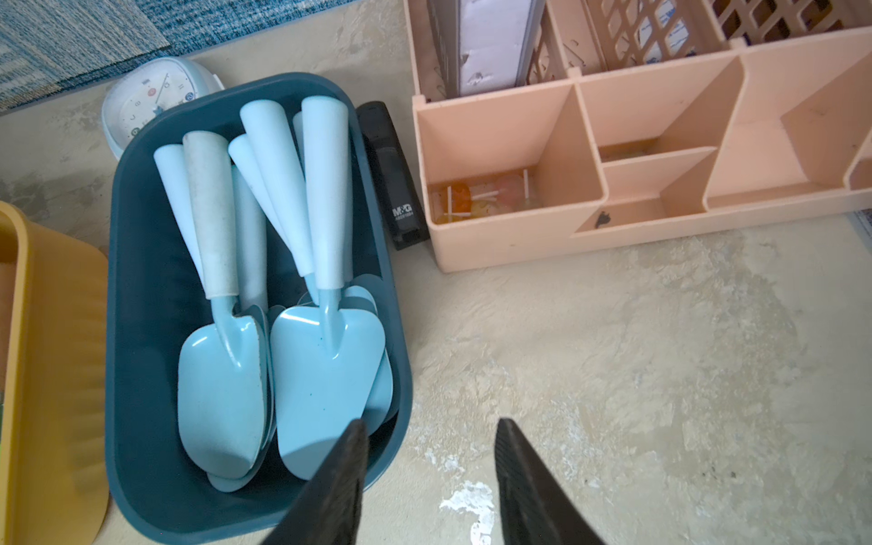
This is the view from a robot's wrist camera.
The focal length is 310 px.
Q: With sorted(objs, key=lambda o: o.x), would the peach desk organizer seen at column 725, row 137 appear before or after a detection at the image's centre column?
A: after
Q: Where, left or right, would the peach desk organizer seen at column 725, row 137 be in a left-right mirrored copy of the picture?
A: left
